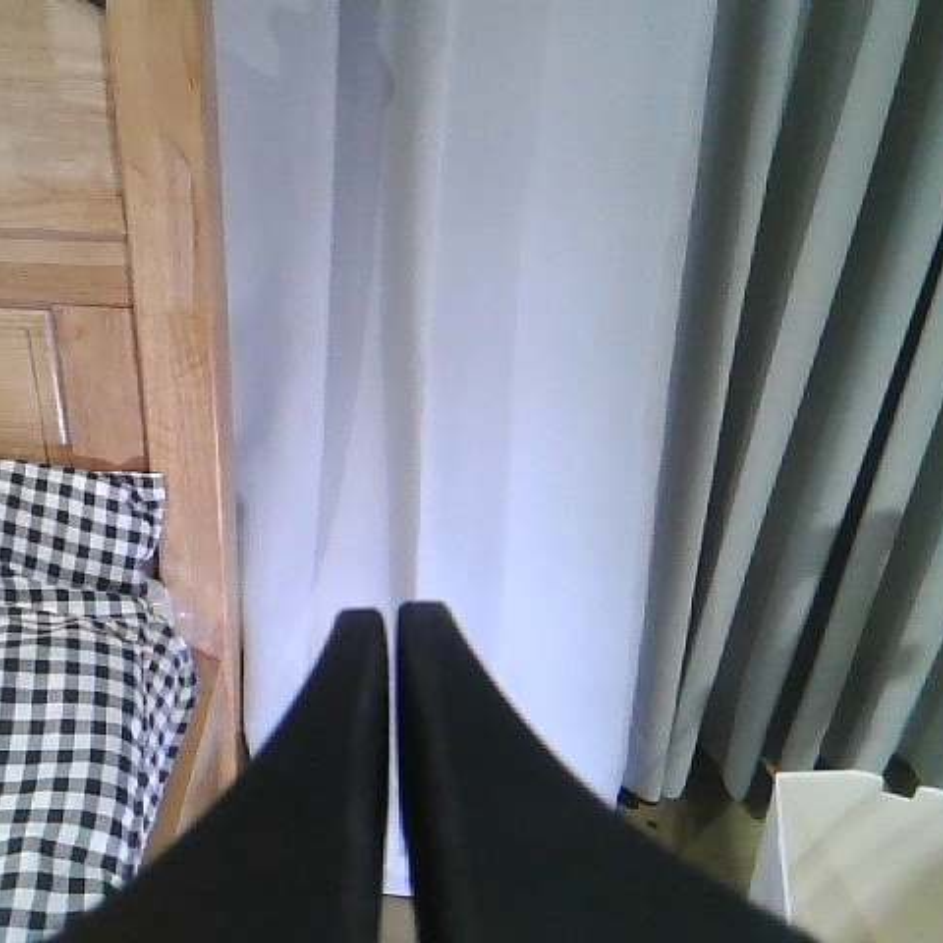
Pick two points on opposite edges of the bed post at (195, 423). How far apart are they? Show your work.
True size ≈ 7.2 cm
Edges: (147, 426), (231, 422)
Size in the image = √((231 − 147)² + (426 − 422)²) = 84 px
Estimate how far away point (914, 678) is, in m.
1.175
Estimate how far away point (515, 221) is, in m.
0.836
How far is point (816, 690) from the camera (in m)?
1.163
